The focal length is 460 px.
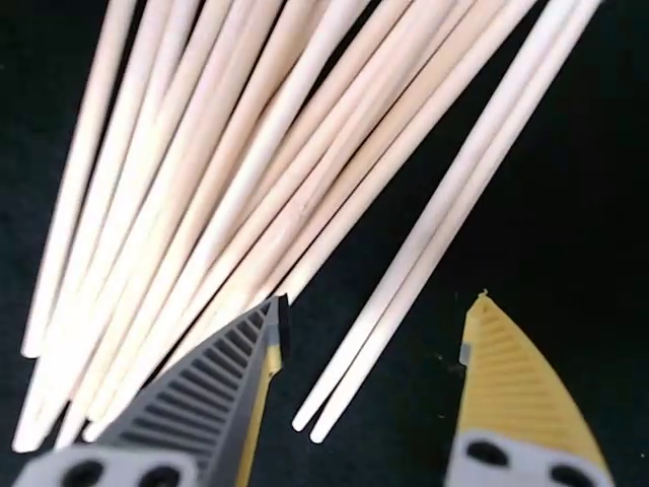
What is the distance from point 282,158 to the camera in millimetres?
125

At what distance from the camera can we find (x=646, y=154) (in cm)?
11.6

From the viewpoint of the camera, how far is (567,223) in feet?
0.402

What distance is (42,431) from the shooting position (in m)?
0.157

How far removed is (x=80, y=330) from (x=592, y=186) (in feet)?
0.487

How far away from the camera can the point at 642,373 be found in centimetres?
13.3

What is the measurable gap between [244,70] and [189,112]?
0.061 feet

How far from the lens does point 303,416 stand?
0.483 ft

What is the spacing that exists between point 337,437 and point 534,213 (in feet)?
0.298

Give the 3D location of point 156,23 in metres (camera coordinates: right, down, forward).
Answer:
(-0.040, -0.055, 0.119)

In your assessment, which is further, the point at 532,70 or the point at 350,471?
the point at 350,471

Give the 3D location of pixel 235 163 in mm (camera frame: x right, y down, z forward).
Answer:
(-21, -20, 124)

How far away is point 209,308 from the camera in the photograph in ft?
0.437

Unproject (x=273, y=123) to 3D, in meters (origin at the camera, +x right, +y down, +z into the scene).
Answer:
(-0.010, -0.030, 0.119)

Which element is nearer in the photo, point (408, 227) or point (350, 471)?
point (408, 227)

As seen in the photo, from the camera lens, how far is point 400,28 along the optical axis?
113mm

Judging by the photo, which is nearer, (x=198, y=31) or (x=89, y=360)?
(x=198, y=31)

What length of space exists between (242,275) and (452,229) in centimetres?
6.0

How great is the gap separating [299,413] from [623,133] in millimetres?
120

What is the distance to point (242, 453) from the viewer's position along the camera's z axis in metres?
0.090

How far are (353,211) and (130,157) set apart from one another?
0.064 m
